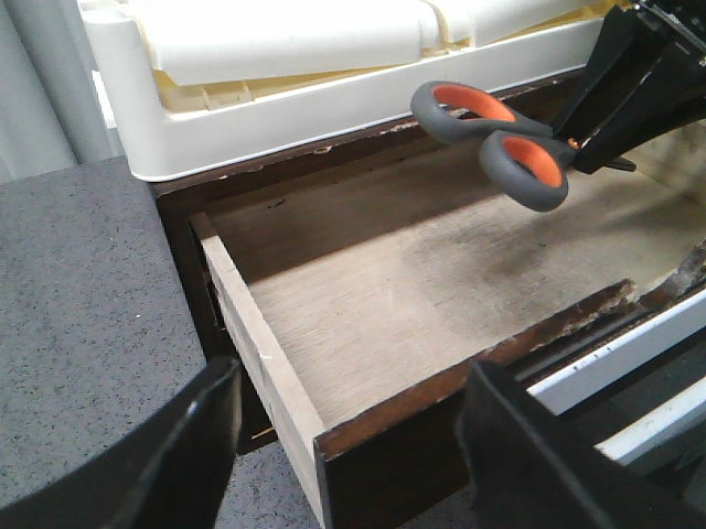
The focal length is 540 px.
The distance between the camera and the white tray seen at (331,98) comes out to 269 mm.
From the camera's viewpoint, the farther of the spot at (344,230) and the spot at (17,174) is the spot at (17,174).
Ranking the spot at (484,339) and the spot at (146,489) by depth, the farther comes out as the spot at (484,339).
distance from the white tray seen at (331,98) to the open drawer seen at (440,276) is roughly 129 mm
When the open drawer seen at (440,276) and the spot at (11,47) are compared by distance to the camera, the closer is the open drawer seen at (440,276).
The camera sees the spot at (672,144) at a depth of 375 mm.
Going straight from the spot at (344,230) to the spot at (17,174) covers 533 mm.
